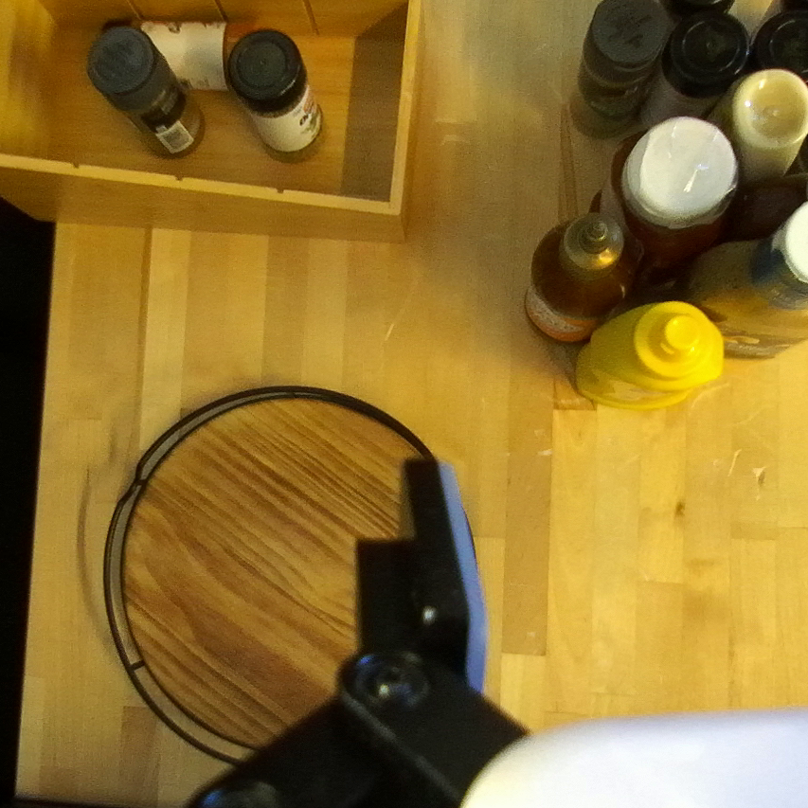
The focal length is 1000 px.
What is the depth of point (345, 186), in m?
0.681
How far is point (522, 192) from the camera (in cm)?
67.1
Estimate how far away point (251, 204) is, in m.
0.625
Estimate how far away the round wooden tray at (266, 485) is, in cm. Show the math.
Physical size ≈ 24.0 cm
Edge pixels: (174, 729), (310, 389)
Size in the image = √((310 − 174)² + (729 − 389)²) = 366 px
Distance from the camera = focal length × physical size ÷ size in the image = 1000 × 24.0 ÷ 366 = 65.6 cm
